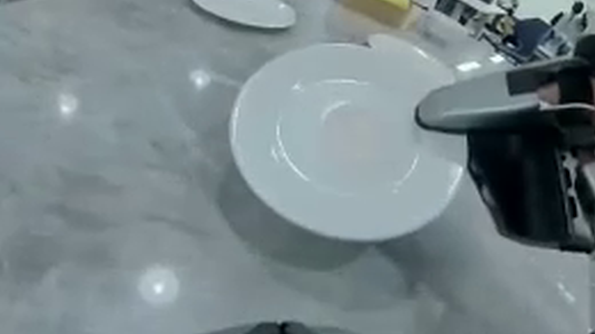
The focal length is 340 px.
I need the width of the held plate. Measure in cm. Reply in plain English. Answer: In reality, the held plate is 12.3 cm wide.
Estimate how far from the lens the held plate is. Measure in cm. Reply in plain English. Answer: Seen from the camera, the held plate lies at a depth of 21.7 cm.
